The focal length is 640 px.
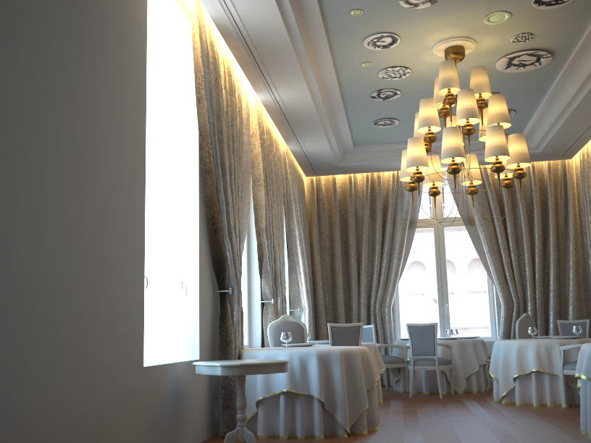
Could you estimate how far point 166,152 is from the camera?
6.45m

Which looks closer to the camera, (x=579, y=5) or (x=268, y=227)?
(x=579, y=5)

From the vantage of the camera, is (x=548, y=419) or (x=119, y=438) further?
(x=548, y=419)

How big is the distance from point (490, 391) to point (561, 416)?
321 centimetres

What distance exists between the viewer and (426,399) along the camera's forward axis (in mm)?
9292

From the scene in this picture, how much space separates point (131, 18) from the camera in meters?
4.86

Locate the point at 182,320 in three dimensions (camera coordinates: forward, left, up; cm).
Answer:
(613, 108, -95)

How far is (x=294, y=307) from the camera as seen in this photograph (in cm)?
1132

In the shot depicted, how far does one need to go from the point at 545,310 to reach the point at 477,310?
670 cm

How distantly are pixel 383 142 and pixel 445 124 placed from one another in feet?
12.4

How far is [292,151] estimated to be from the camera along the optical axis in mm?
10982

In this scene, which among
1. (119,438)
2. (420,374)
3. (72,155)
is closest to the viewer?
(72,155)

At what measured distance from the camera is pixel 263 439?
6.08 metres

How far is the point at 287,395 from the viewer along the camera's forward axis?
20.2ft

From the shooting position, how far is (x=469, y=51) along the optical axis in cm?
779

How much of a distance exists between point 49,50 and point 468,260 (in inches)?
651

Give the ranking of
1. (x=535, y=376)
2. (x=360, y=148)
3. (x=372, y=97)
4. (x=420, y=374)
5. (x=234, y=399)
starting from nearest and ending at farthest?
(x=234, y=399)
(x=535, y=376)
(x=372, y=97)
(x=420, y=374)
(x=360, y=148)

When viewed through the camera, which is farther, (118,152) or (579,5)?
(579,5)

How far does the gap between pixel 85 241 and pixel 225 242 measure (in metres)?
2.68

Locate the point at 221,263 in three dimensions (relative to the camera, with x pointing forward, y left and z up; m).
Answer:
(6.59, 0.76, -0.44)

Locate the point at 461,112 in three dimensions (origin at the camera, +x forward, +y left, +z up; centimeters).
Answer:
(703, -180, 118)

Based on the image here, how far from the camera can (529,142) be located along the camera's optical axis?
11.4 metres

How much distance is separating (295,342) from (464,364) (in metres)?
3.62
